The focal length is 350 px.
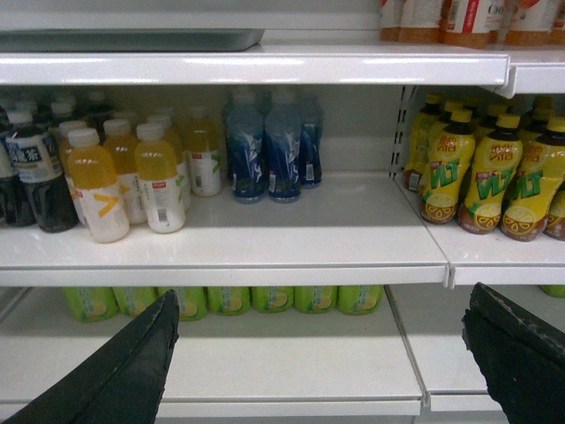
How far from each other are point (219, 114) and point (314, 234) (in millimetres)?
326

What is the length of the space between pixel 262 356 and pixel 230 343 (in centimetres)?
7.6

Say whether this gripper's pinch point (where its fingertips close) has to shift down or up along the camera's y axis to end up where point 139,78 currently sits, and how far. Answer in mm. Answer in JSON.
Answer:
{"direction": "up", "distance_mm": 180}

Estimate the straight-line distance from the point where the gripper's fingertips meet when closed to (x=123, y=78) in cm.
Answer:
39.2

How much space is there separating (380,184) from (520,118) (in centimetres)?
30.1

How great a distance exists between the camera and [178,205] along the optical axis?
607 mm

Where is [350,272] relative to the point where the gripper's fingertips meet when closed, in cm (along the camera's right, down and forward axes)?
(8.6, 6.0, 44.6)

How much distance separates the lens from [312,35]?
2.276 feet

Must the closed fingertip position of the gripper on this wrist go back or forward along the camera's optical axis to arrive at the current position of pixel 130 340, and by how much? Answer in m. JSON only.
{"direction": "back", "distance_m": 0.024}

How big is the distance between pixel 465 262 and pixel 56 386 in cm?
58.5

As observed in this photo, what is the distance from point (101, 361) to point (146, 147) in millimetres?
537

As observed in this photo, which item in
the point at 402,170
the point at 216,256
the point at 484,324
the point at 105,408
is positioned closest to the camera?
the point at 105,408

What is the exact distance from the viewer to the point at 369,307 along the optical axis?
795mm

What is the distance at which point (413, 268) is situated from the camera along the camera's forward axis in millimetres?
547

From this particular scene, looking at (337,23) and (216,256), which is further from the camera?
(337,23)

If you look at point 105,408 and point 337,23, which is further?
point 337,23

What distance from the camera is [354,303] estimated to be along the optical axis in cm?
78.3

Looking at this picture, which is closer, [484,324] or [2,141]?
[484,324]

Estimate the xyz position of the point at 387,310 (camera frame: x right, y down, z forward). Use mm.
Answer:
(230, 214, 823)

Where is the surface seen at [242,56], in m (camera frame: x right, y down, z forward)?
(-0.051, -0.180, 0.390)

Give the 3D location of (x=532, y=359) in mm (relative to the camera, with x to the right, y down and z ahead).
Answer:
(53, 30, 76)

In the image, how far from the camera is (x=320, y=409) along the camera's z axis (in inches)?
25.26

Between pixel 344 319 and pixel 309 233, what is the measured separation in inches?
11.01

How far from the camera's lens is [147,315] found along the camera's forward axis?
8.6cm

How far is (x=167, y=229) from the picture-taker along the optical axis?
0.611m

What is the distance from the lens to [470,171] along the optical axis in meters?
0.608

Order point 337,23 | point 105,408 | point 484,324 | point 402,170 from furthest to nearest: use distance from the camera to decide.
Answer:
point 402,170 > point 337,23 > point 484,324 > point 105,408
